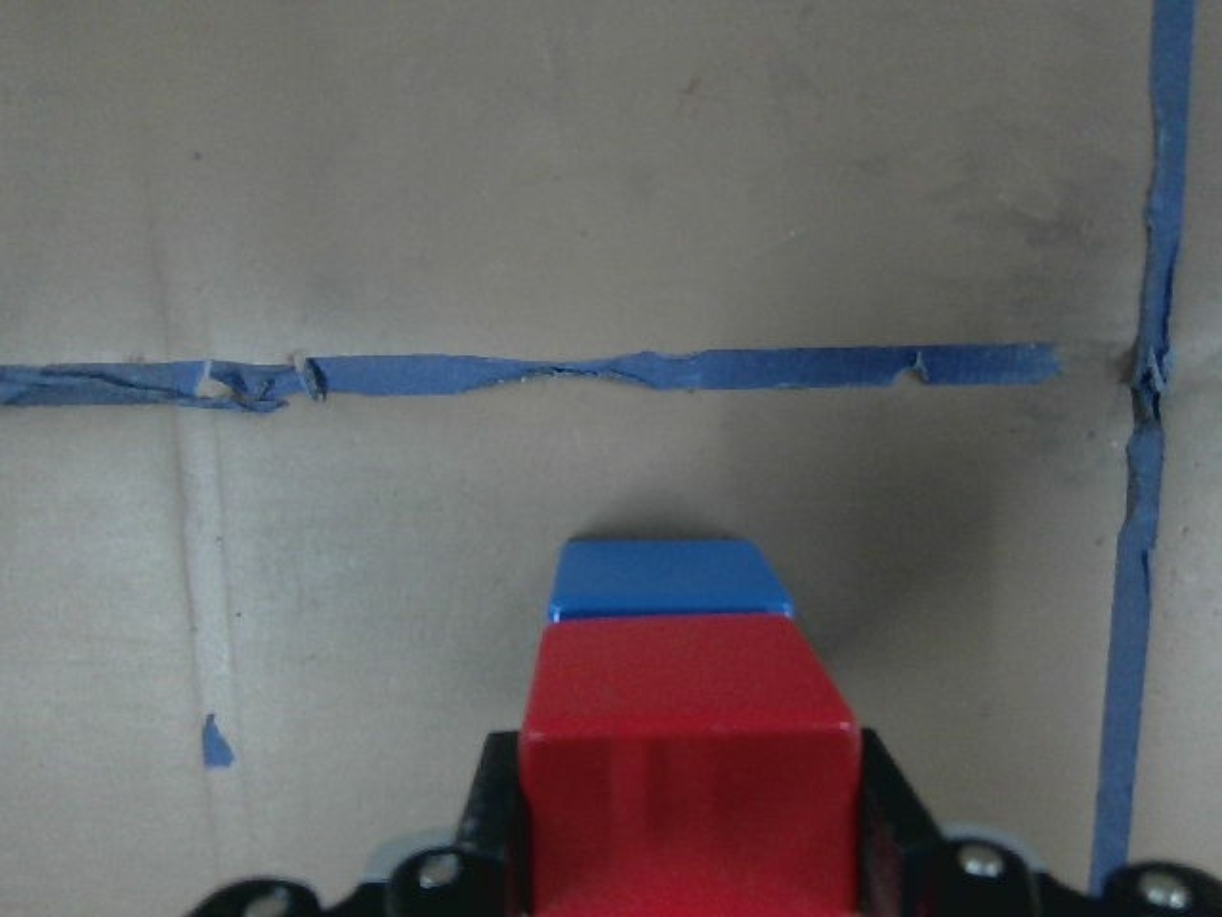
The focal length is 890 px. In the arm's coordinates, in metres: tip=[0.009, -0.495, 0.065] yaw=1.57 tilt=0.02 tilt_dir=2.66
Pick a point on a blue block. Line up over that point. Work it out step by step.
Blue block: pixel (604, 577)
Spot straight below the gripper: (680, 778)
Offset right in the picture ≈ -0.014 m
Offset up in the picture ≈ 0.028 m
Picture right, in the arm's axes = (cos(yaw), sin(yaw)) = (cos(1.57), sin(1.57)) = (0.001, 1.000)
Picture up, in the arm's axes = (-sin(yaw), cos(yaw)) = (-1.000, 0.001)
Move = offset right × picture right + offset up × picture up = -0.014 × (0.001, 1.000) + 0.028 × (-1.000, 0.001) = (-0.028, -0.014) m
Goal = tip + move = (0.009, -0.495) + (-0.028, -0.014) = (-0.019, -0.509) m
Length of the move = √((-0.028)² + (-0.014)²) = 0.031 m
Lined up before moving (within 0.02 m)? 0.031 ≥ 0.02, so no
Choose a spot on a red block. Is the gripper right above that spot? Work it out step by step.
Red block: pixel (690, 763)
Spot straight below the gripper: (680, 778)
Offset right in the picture ≈ -0.001 m
Offset up in the picture ≈ 0.017 m
Picture right, in the arm's axes = (cos(yaw), sin(yaw)) = (cos(1.57), sin(1.57)) = (0.001, 1.000)
Picture up, in the arm's axes = (-sin(yaw), cos(yaw)) = (-1.000, 0.001)
Move = offset right × picture right + offset up × picture up = -0.001 × (0.001, 1.000) + 0.017 × (-1.000, 0.001) = (-0.017, -0.001) m
Goal = tip + move = (0.009, -0.495) + (-0.017, -0.001) = (-0.008, -0.496) m
Length of the move = √((-0.017)² + (-0.001)²) = 0.017 m
Lined up (within 0.02 m)? 0.017 < 0.02, so yes
